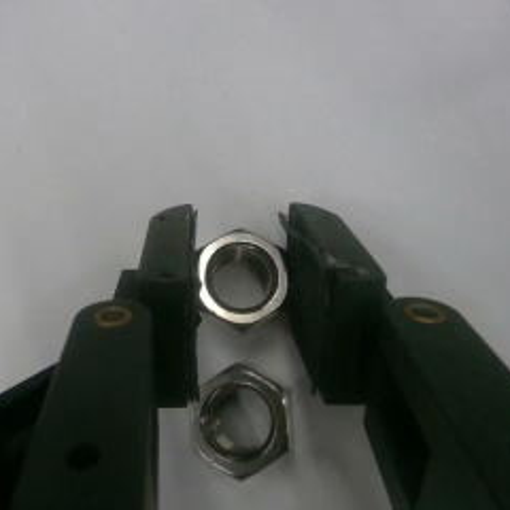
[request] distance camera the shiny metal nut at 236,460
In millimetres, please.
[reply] 89 mm
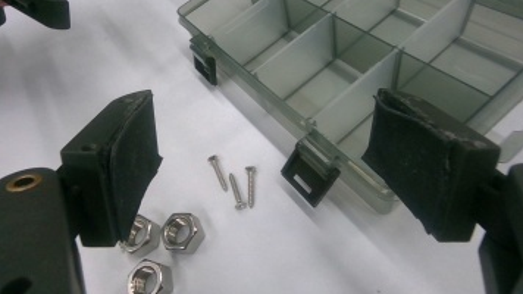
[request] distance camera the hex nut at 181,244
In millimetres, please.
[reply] 170 mm
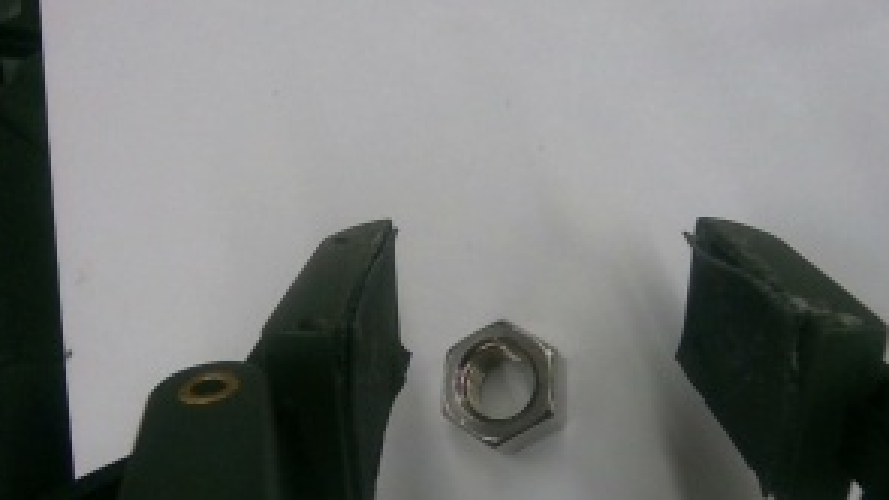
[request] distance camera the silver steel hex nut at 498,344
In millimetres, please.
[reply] 118 mm
